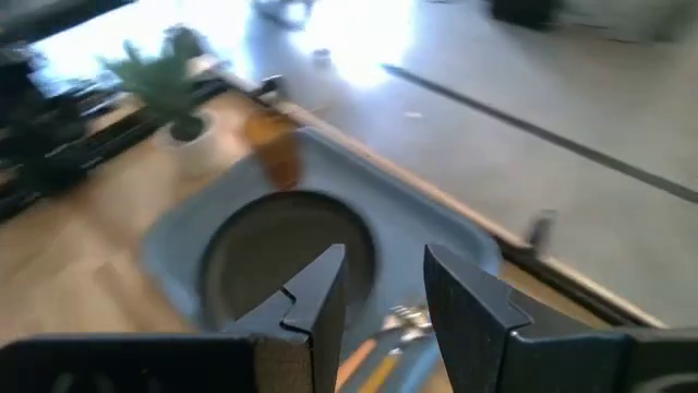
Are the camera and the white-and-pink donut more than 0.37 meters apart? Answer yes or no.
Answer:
This image doesn't seem to have a white-and-pink donut in it.
From the camera's point of view, how much farther is the spot at column 382, row 131 than the plate at pixel column 278, row 257? Measure in metres.
Answer:
That's about 1.45 meters.
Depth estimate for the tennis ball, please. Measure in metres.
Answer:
The camera can't see the tennis ball from here.
